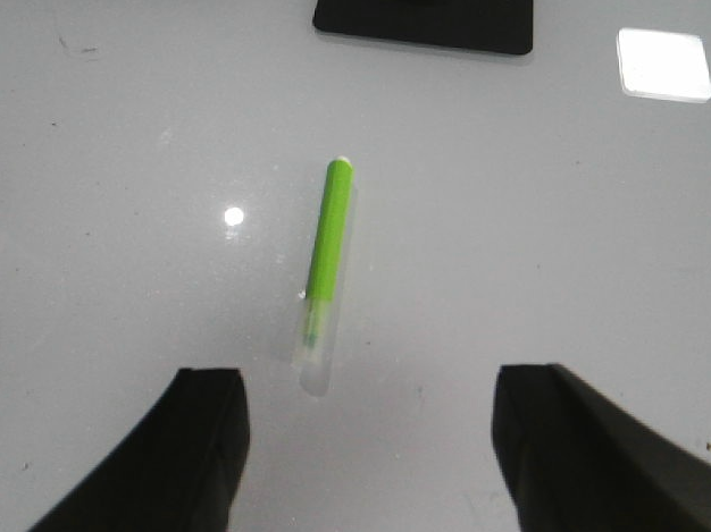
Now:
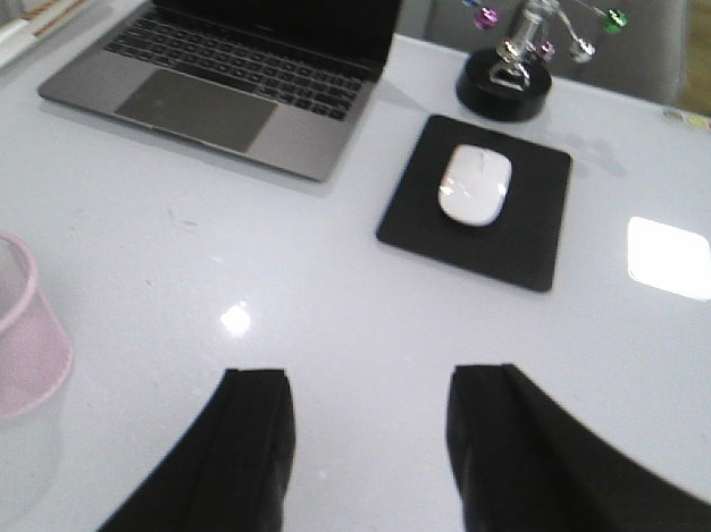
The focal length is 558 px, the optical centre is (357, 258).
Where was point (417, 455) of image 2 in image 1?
[397, 254]
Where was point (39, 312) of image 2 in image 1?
out of view
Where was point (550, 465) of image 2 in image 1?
on the gripper
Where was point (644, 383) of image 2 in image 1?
[650, 133]
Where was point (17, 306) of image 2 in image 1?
out of view
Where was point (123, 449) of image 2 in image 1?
[59, 305]
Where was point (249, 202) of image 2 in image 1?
[154, 14]
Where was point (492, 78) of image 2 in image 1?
out of view
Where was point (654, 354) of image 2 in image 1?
[659, 99]
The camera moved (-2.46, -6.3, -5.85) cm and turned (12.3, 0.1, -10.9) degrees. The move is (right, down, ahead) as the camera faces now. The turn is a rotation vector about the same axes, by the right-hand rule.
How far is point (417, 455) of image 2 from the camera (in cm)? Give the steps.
In image 1: (397, 254)
Lens distortion: small
Corrected for the turn = (397, 254) rotated by (-12.3, -0.1, 10.9) degrees = (385, 383)
Shift in y = 383 − 455 = -72 px
Pixels from centre = 383 − 258 = 125 px
Depth = (focal length × move down − pixels from centre × move ahead) / shift = (558 × (-6.3) − 125 × (-5.85)) / (-72) = (-3515.4 − (-731.25)) / (-72) = -2784.15 / (-72) = 38.7 cm
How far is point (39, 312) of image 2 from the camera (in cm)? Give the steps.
In image 1: out of view, so can't triangulate
Estimated depth ≈ 33.5 cm
